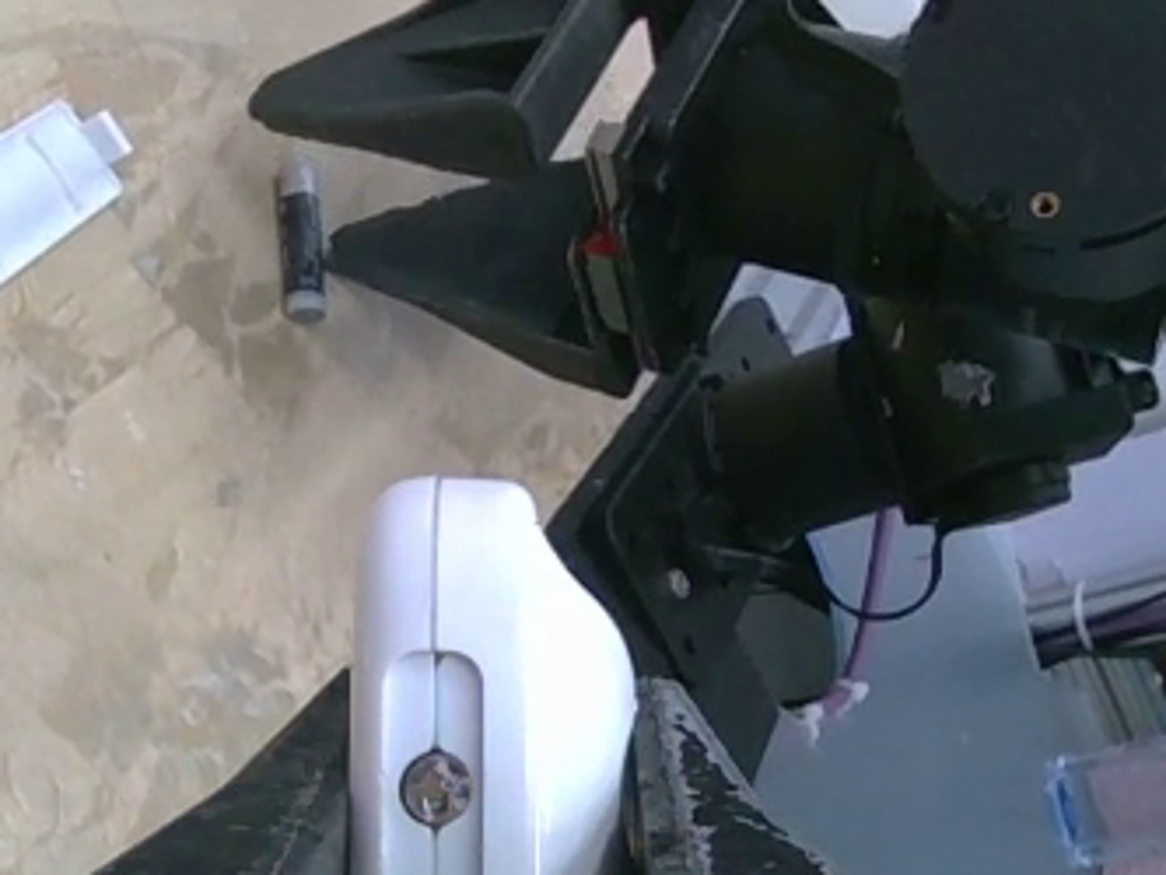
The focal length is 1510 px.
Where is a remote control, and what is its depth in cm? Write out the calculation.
Position in the image: (491, 810)
Opposite edges: (351, 810), (620, 815)
Size in pixels = √((620 - 351)² + (815 - 810)²) = 269 px
True size ≈ 2.1 cm
Depth = focal length × true size / size in pixels = 1510 × 2.1 / 269 = 11.8 cm
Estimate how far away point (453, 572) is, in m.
0.122
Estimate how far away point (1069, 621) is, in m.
0.843
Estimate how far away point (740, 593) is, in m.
0.533
